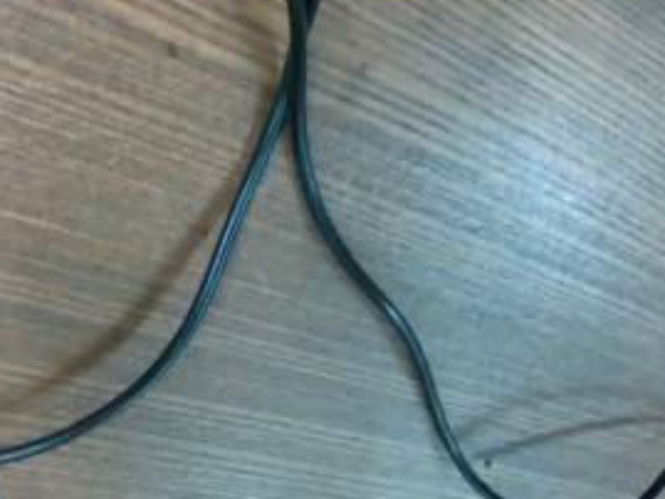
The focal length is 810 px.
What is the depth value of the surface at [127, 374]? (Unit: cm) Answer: 19.3 cm.
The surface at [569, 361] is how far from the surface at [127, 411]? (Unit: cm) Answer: 13.1 cm.
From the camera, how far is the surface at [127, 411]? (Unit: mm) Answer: 197 mm.
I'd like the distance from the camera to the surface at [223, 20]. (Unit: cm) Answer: 16.4 cm.
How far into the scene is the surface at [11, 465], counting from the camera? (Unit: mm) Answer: 193 mm.
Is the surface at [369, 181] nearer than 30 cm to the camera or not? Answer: Yes.
